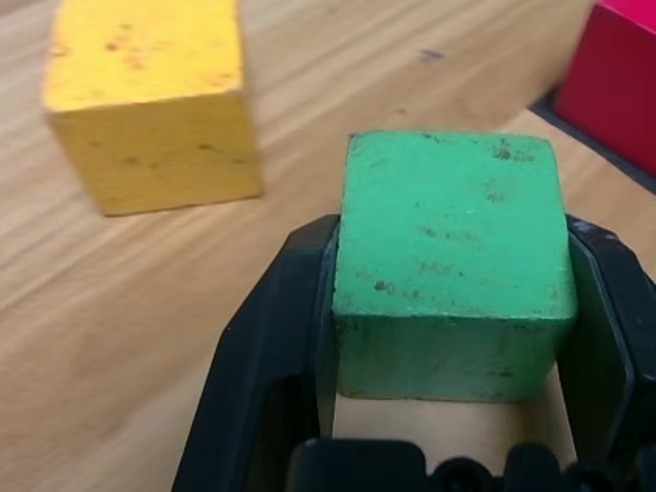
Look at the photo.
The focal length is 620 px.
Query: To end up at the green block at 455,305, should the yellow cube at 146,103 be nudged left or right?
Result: Right.
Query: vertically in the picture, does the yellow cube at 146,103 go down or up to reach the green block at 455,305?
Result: Down.
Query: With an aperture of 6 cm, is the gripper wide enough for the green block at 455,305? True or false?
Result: True.
